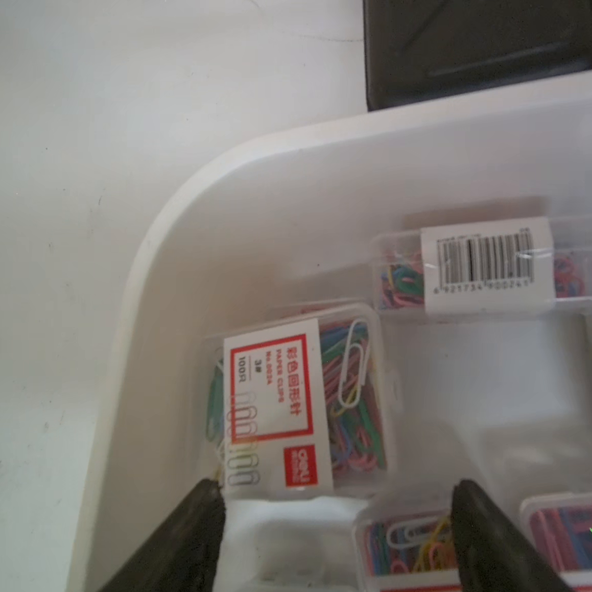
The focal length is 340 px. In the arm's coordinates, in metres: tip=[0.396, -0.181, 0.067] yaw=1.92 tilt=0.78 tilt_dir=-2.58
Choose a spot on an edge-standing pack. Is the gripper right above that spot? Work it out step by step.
Edge-standing pack: at (487, 266)
Where the gripper would land: (339, 498)
Gap right in the image ~ 0.046 m
Gap up in the image ~ 0.060 m
Image right, in the arm's axes = (cos(yaw), sin(yaw)) = (cos(1.92), sin(1.92)) = (-0.342, 0.940)
Image up, in the arm's axes = (-sin(yaw), cos(yaw)) = (-0.940, -0.342)
Move = gap right * image right + gap up * image up = 0.046 * (-0.342, 0.940) + 0.060 * (-0.940, -0.342) = (-0.072, 0.023) m
New position = tip + move = (0.396, -0.181) + (-0.072, 0.023) = (0.324, -0.158) m
Distance to move = sqrt((-0.072)**2 + 0.023**2) = 0.076 m
Lined up (within 0.02 m)? 0.076 >= 0.02, so no
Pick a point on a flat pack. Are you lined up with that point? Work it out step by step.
Flat pack: at (299, 404)
Where the gripper would land: (339, 498)
Gap right in the image ~ -0.011 m
Gap up in the image ~ 0.024 m
Image right, in the arm's axes = (cos(yaw), sin(yaw)) = (cos(1.92), sin(1.92)) = (-0.342, 0.940)
Image up, in the arm's axes = (-sin(yaw), cos(yaw)) = (-0.940, -0.342)
Move = gap right * image right + gap up * image up = -0.011 * (-0.342, 0.940) + 0.024 * (-0.940, -0.342) = (-0.019, -0.019) m
New position = tip + move = (0.396, -0.181) + (-0.019, -0.019) = (0.377, -0.200) m
Distance to move = sqrt((-0.019)**2 + (-0.019)**2) = 0.027 m
Lined up (within 0.02 m)? 0.027 >= 0.02, so no
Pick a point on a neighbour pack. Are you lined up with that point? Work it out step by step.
Neighbour pack: at (407, 542)
Where the gripper would land: (339, 498)
Gap right in the image ~ 0.017 m
Gap up in the image ~ -0.017 m
Image right, in the arm's axes = (cos(yaw), sin(yaw)) = (cos(1.92), sin(1.92)) = (-0.342, 0.940)
Image up, in the arm's axes = (-sin(yaw), cos(yaw)) = (-0.940, -0.342)
Move = gap right * image right + gap up * image up = 0.017 * (-0.342, 0.940) + (-0.017) * (-0.940, -0.342) = (0.010, 0.022) m
New position = tip + move = (0.396, -0.181) + (0.010, 0.022) = (0.406, -0.159) m
Distance to move = sqrt(0.010**2 + 0.022**2) = 0.024 m
Lined up (within 0.02 m)? 0.024 >= 0.02, so no
